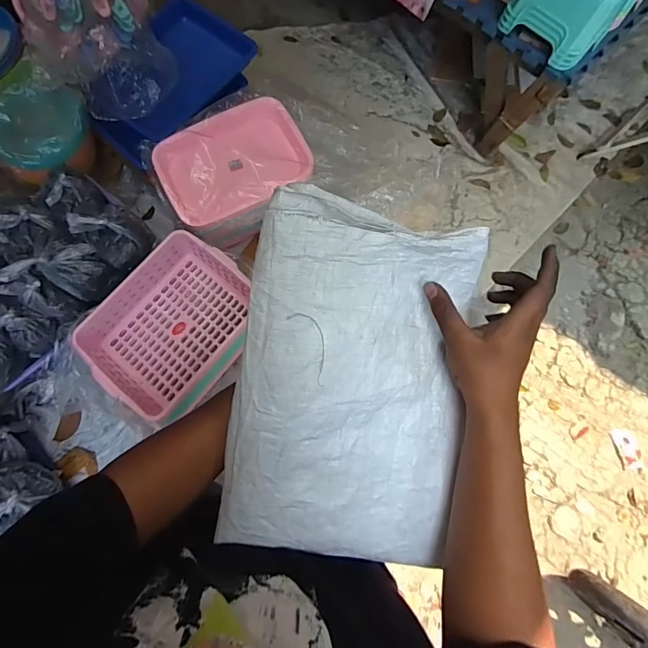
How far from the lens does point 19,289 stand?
0.707 meters

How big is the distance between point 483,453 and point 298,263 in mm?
241

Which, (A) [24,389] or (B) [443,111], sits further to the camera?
(B) [443,111]

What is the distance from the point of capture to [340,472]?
42.4 centimetres

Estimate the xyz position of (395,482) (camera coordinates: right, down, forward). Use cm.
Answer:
(6.8, 15.5, 44.6)

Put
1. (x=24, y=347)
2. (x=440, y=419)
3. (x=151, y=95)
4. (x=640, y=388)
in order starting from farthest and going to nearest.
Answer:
(x=640, y=388)
(x=151, y=95)
(x=24, y=347)
(x=440, y=419)

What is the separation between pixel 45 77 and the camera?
707 millimetres

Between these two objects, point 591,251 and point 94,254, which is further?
point 591,251

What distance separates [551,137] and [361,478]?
164.8 cm

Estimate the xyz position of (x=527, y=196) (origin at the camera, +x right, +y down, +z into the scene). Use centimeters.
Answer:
(73.7, -47.8, 154.7)

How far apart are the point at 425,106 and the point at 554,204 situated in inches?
23.30

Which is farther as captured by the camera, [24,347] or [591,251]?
[591,251]

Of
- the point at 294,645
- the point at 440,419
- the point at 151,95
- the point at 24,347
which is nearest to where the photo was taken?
the point at 294,645

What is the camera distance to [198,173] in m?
0.796

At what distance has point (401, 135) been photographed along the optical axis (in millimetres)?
1535

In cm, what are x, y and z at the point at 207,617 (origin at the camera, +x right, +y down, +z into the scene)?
(-7.9, 19.1, 29.2)

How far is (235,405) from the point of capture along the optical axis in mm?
410

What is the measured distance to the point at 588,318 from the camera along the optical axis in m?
1.501

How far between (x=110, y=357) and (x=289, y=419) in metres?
0.539

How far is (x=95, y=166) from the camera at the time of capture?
93.5 centimetres

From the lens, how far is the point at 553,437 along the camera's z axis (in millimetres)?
1436

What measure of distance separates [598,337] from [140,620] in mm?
1594

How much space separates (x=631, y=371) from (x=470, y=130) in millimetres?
995
